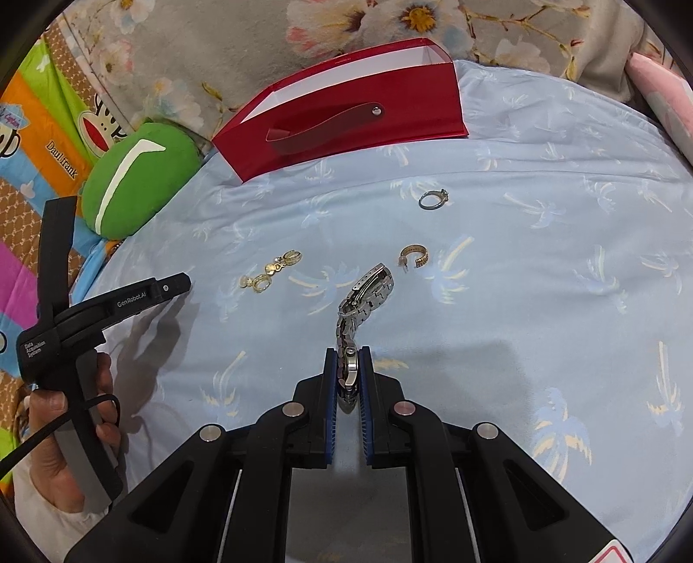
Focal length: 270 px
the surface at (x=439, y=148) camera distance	24 cm
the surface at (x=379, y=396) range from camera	9 cm
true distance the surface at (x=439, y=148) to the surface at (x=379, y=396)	26 cm
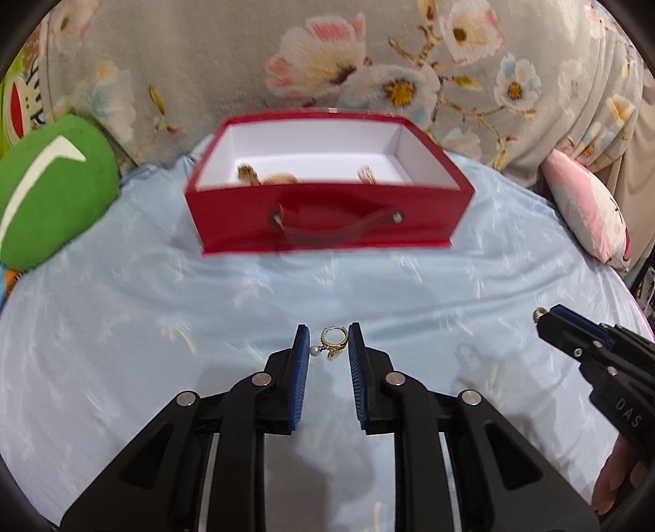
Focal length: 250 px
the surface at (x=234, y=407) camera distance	6 cm
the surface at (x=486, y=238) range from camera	35 cm
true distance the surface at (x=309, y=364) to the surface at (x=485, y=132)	64 cm
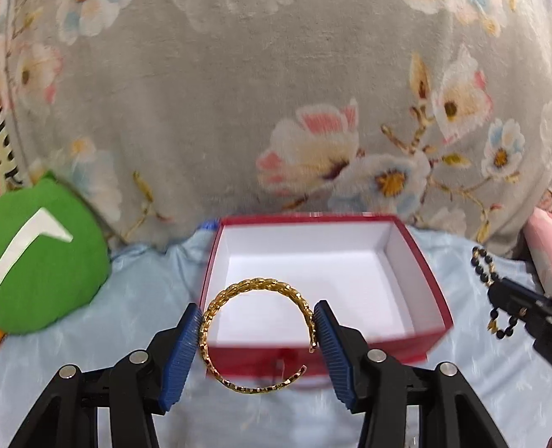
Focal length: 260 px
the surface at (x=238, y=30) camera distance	29 cm
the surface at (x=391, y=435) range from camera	4 cm
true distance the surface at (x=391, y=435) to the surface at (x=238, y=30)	41 cm
